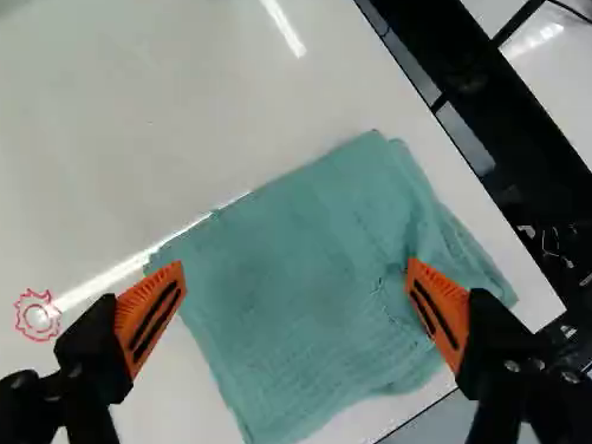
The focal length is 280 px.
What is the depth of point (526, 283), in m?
0.250
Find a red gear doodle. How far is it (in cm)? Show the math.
Pixel: (38, 315)
Edge pixels: (37, 292), (37, 341)
Size in pixels = 341 - 292 = 49 px
True size ≈ 4.3 cm
Depth = focal length × true size / size in pixels = 280 × 4.3 / 49 = 24.6 cm
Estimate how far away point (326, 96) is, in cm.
27.2
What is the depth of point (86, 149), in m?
0.264
